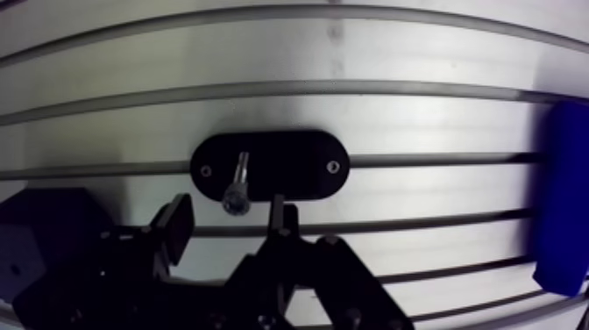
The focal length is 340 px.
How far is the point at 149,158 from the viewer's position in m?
0.222

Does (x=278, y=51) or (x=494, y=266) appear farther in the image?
(x=494, y=266)

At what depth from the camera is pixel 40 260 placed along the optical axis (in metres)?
0.169

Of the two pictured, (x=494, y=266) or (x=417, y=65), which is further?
(x=494, y=266)

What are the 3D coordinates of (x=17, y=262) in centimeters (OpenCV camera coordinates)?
(-19.1, 6.2, 17.1)

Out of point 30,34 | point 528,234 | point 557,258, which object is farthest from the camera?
point 528,234

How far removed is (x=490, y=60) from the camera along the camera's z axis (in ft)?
0.658

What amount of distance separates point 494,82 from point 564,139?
81 millimetres

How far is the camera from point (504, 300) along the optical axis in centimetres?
27.3

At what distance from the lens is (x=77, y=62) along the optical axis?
0.199 metres

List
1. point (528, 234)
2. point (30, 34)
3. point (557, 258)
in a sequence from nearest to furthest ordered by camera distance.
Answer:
point (30, 34)
point (557, 258)
point (528, 234)

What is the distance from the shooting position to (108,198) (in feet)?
0.764

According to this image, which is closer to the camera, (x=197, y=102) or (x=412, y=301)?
(x=197, y=102)

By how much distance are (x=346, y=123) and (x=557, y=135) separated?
0.182 meters

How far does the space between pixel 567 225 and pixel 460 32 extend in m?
0.175

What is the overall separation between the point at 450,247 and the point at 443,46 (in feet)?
0.511

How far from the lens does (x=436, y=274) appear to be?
26.1cm

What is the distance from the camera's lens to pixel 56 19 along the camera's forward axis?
0.187 m

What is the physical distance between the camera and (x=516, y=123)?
216 mm

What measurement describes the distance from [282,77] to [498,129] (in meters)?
0.164

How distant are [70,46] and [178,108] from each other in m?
0.105

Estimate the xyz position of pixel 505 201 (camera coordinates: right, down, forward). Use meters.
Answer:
(0.177, 0.022, 0.236)

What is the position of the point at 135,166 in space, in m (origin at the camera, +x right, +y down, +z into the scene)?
(-0.116, -0.006, 0.231)
